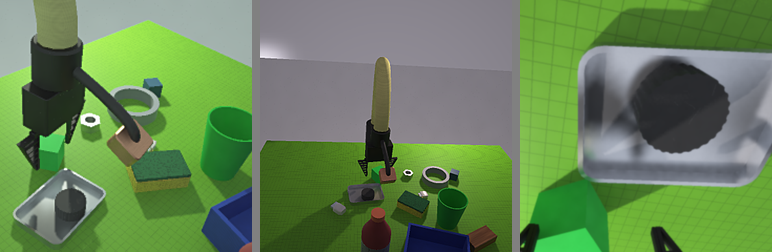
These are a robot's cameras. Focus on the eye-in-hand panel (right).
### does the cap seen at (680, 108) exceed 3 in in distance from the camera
Yes.

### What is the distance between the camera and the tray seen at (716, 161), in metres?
0.153 m.

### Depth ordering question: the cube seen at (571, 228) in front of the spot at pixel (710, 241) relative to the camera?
Yes.

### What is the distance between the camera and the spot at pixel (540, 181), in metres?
0.137 m.

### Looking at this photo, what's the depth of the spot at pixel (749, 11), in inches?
4.5 in.

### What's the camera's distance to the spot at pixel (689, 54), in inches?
4.1 in.

